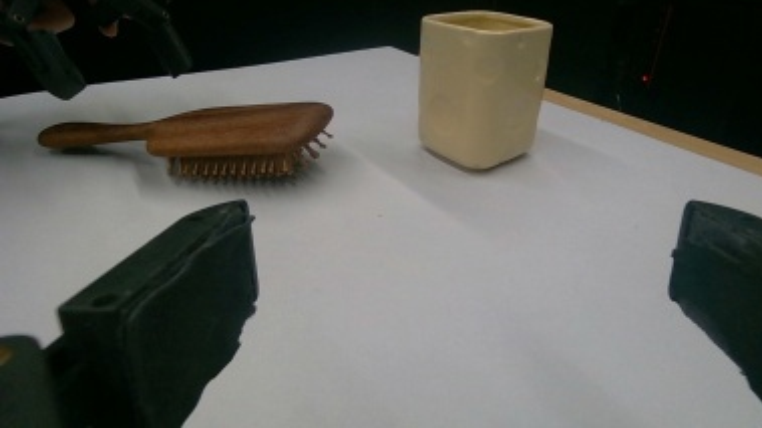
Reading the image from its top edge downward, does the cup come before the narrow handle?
yes

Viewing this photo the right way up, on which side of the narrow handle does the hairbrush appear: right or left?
right

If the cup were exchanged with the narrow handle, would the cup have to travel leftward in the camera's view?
yes

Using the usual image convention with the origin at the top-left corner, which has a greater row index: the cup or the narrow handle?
the narrow handle

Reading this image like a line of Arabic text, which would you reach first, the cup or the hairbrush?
the cup

